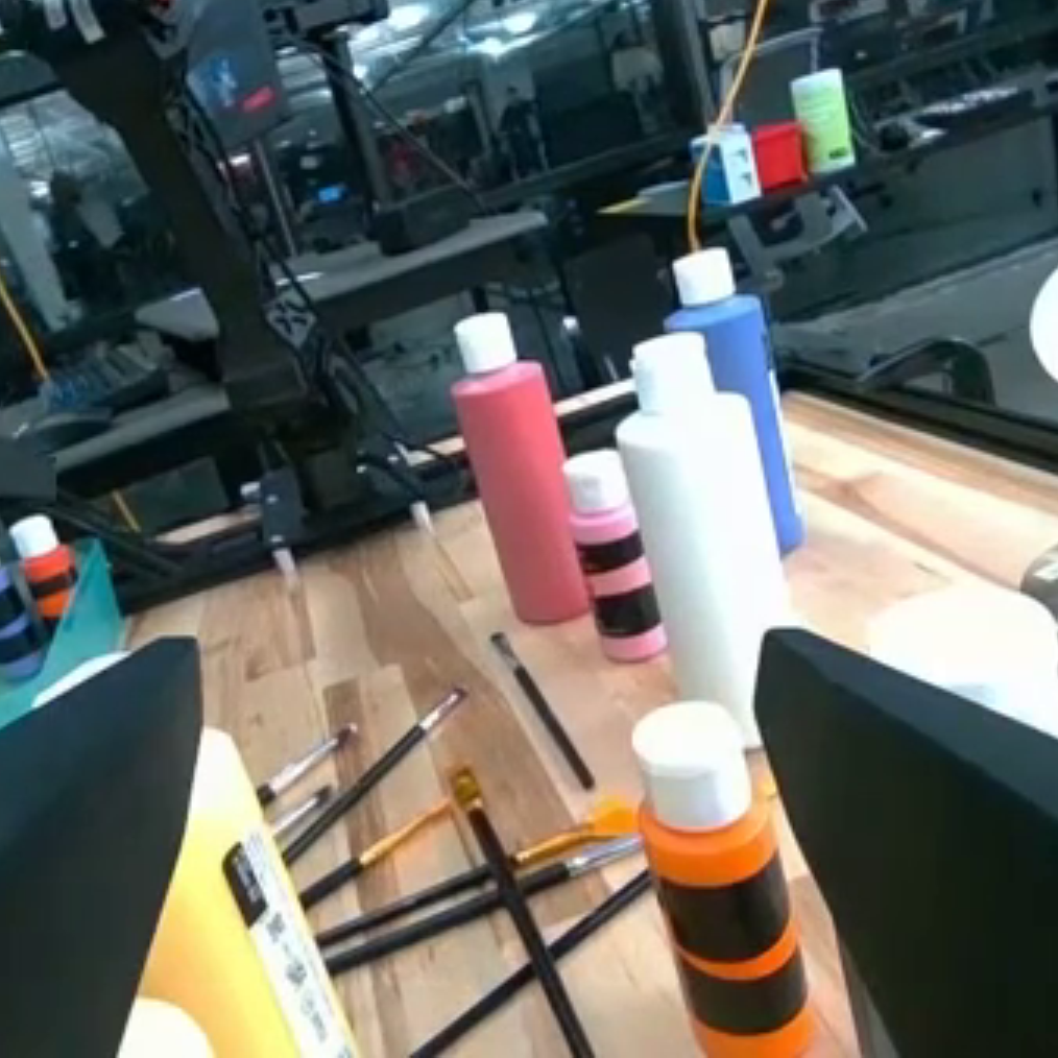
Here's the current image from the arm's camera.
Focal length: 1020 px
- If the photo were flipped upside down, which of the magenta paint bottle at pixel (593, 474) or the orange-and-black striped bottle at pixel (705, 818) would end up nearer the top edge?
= the orange-and-black striped bottle
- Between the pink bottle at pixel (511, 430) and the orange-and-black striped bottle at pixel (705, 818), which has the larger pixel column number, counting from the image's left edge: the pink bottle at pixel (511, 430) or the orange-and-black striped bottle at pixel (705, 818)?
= the orange-and-black striped bottle
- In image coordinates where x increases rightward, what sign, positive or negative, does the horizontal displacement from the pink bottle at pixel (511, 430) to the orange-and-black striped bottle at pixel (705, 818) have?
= positive
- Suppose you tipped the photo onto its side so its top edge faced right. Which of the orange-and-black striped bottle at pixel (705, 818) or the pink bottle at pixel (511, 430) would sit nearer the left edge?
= the orange-and-black striped bottle
